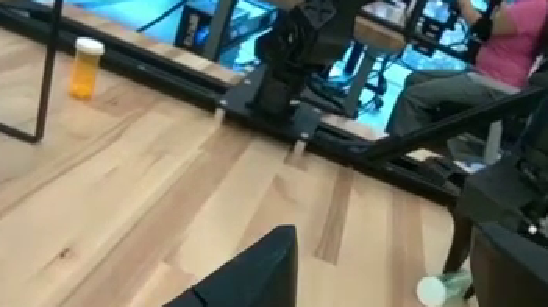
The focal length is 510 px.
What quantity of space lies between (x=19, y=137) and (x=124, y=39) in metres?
0.331

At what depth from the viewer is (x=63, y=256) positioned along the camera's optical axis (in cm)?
36.3

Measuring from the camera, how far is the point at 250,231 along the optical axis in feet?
1.499

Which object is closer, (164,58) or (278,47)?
(278,47)

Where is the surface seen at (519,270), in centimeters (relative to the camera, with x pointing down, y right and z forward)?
(1.9, 4.0, 7.8)

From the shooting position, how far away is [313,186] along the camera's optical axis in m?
0.572

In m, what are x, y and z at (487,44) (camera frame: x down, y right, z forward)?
(-0.414, 0.808, 1.827)

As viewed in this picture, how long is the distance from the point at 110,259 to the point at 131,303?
4.4cm

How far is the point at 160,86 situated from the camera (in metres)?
0.663

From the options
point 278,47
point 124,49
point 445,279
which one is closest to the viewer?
point 445,279

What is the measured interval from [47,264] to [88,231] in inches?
1.77

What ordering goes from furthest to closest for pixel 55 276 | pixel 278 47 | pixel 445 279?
1. pixel 278 47
2. pixel 445 279
3. pixel 55 276

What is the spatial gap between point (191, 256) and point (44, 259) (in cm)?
10.0

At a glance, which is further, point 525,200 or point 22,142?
point 22,142

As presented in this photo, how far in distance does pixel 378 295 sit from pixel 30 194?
29.0cm

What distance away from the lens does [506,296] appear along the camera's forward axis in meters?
0.083

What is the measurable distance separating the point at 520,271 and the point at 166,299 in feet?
1.017

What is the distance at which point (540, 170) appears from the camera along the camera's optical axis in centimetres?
39.8

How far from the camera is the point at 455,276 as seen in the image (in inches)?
18.03

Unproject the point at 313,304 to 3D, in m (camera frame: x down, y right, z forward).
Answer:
(0.119, 0.031, 0.394)

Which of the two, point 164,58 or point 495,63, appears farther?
point 495,63

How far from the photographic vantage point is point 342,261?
1.503 feet

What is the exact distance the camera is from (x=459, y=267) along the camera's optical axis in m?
0.464
